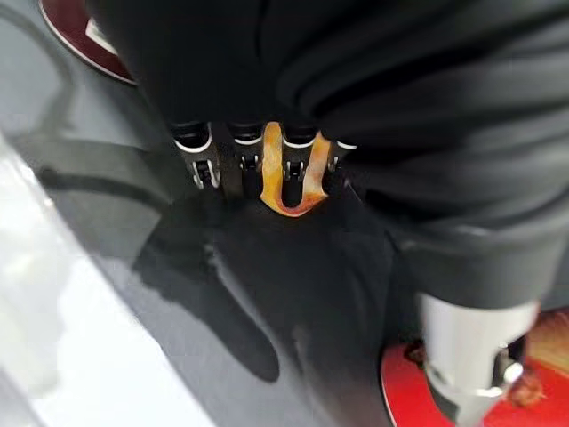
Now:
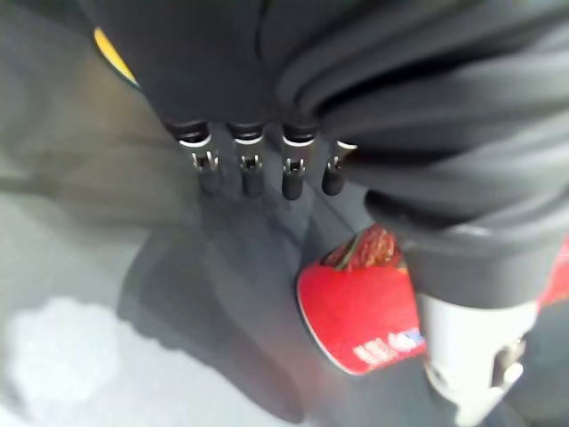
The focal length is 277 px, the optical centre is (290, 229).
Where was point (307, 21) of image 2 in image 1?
on the gripper
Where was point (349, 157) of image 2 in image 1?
on the gripper
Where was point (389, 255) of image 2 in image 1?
hidden
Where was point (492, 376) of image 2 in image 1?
on the gripper
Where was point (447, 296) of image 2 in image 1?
on the gripper
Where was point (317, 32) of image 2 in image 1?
on the gripper
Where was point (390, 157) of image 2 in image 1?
on the gripper
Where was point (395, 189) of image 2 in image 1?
on the gripper
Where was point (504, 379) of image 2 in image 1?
on the gripper
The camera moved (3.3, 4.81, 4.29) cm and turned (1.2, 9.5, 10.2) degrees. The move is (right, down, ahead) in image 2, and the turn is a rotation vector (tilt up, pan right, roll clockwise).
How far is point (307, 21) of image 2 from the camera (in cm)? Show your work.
Match in image 1: it moves with the camera, so can't triangulate
Estimated depth ≈ 4.9 cm
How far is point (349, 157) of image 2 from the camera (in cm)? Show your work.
Match in image 1: it moves with the camera, so can't triangulate
Estimated depth ≈ 7.3 cm
